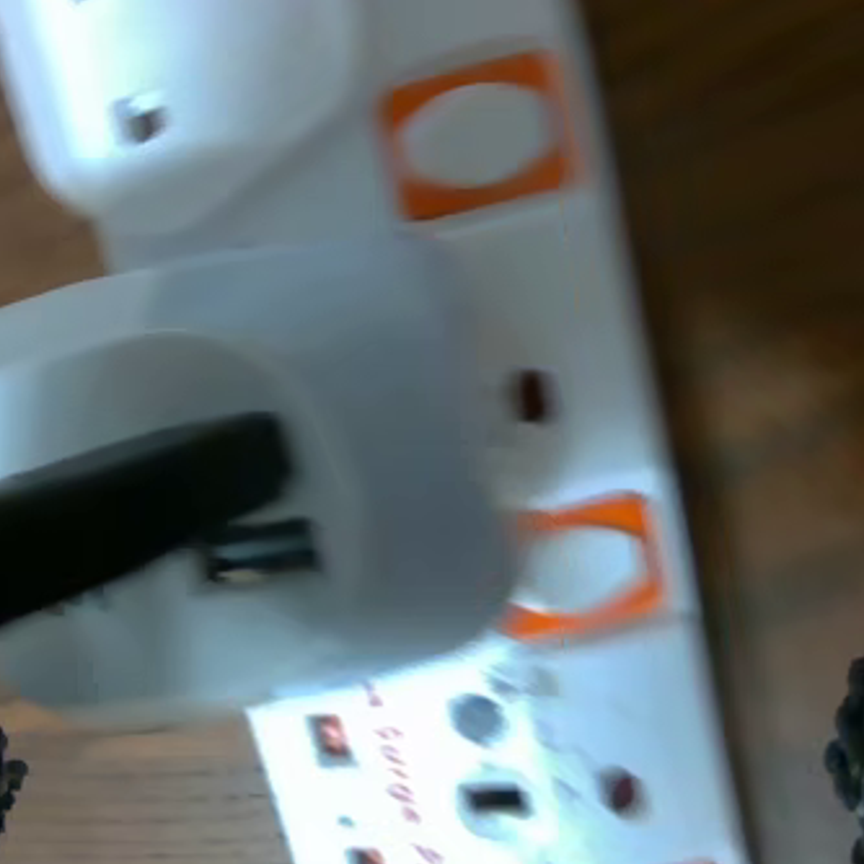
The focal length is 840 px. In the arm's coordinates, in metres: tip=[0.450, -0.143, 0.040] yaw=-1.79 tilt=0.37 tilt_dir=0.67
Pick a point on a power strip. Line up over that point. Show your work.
Power strip: pixel (505, 779)
Going straight down, the gripper lands at: (436, 667)
Offset right in the image ≈ 0.011 m
Offset up in the image ≈ -0.016 m
Image right, in the arm's axes = (cos(yaw), sin(yaw)) = (cos(-1.79), sin(-1.79)) = (-0.217, -0.976)
Image up, in the arm's axes = (-sin(yaw), cos(yaw)) = (0.976, -0.217)
Move = offset right · image right + offset up · image up = 0.011 · (-0.217, -0.976) + (-0.016) · (0.976, -0.217) = (-0.018, -0.007) m
New position = tip + move = (0.450, -0.143) + (-0.018, -0.007) = (0.432, -0.150) m
Distance to move = √((-0.018)² + (-0.007)²) = 0.019 m
Lined up before moving (within 0.02 m)? 0.019 < 0.02, so yes
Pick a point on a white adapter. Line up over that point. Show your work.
White adapter: pixel (316, 337)
Going straight down, the gripper lands at: (436, 667)
Offset right in the image ≈ -0.004 m
Offset up in the image ≈ 0.048 m
Image right, in the arm's axes = (cos(yaw), sin(yaw)) = (cos(-1.79), sin(-1.79)) = (-0.217, -0.976)
Image up, in the arm's axes = (-sin(yaw), cos(yaw)) = (0.976, -0.217)
Move = offset right · image right + offset up · image up = -0.004 · (-0.217, -0.976) + 0.048 · (0.976, -0.217) = (0.048, -0.007) m
New position = tip + move = (0.450, -0.143) + (0.048, -0.007) = (0.498, -0.150) m
Distance to move = √(0.048² + (-0.007)²) = 0.049 m
Lined up before moving (within 0.02 m)? 0.049 ≥ 0.02, so no
